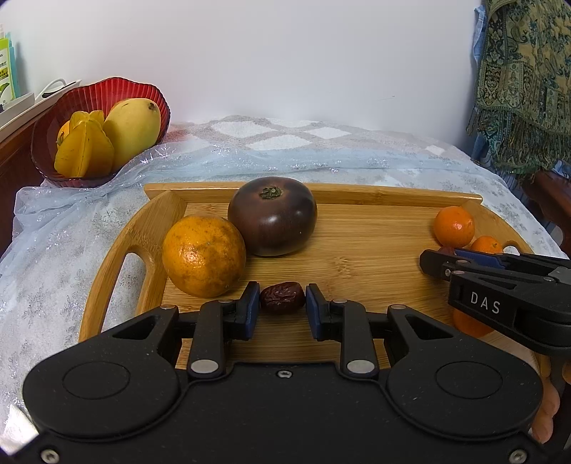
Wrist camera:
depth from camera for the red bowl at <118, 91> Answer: 0.334 m.
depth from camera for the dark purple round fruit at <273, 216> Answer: 0.178 m.
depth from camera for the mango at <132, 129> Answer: 0.264 m.
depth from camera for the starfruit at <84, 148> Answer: 0.224 m.
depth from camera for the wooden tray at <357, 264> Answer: 0.203 m.
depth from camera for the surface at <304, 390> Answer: 0.053 m.
